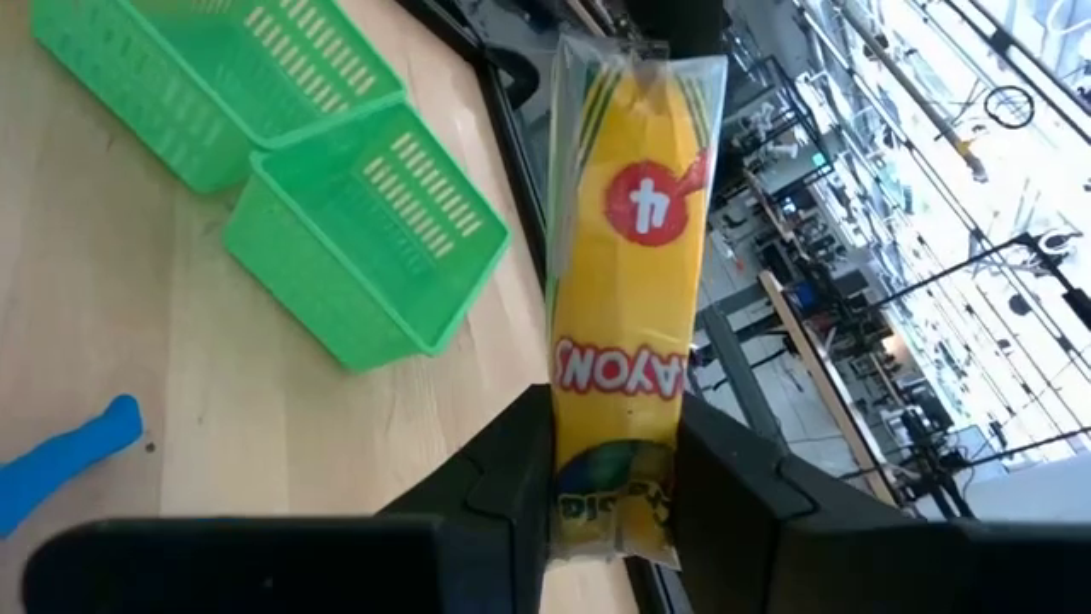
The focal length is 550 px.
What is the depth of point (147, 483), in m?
0.186
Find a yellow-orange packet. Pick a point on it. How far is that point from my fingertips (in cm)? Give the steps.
Where the fingertips would meet: at (602, 405), depth ≈ 10.9 cm
Yellow-orange packet: at (634, 104), depth ≈ 7.3 cm
Forward = object depth - fingertip depth = 7.3 - 10.9 = -3.6 cm
Right of the fingertips ≈ 0.1 cm
Down from the fingertips ≈ -4.6 cm
Total distance = √(forward² + right² + down²) = √((-3.6)² + 0.1² + (-4.6)²) = 5.8 cm
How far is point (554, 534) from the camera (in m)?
0.087
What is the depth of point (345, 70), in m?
0.341
